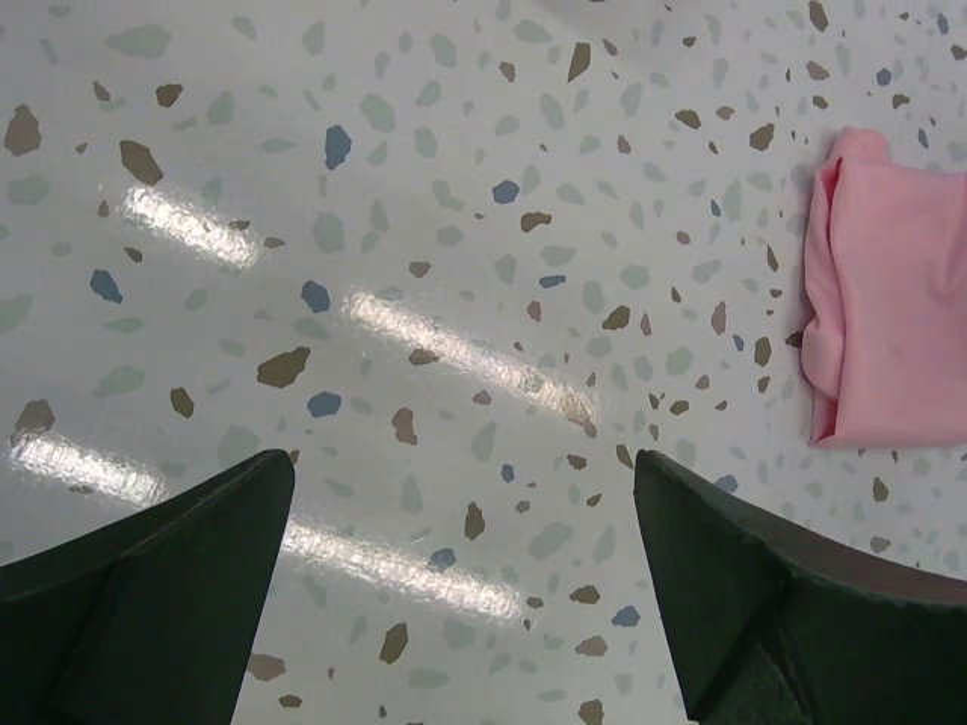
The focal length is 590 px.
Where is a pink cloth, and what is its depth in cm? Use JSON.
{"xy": [884, 340], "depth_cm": 39.4}
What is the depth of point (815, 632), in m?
0.068
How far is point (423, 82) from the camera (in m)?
0.298
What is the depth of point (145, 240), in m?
0.254
